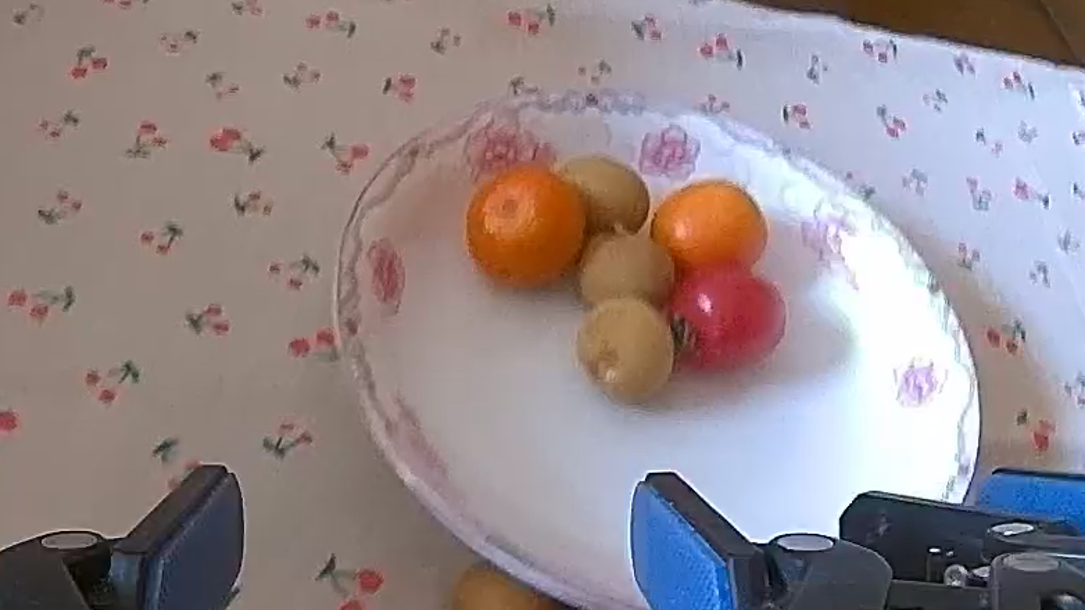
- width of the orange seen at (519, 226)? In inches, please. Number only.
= 1.3
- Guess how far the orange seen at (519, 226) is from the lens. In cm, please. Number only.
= 28.8
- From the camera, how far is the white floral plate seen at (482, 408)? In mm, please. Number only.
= 274
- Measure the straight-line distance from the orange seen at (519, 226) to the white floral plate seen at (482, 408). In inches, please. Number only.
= 2.0
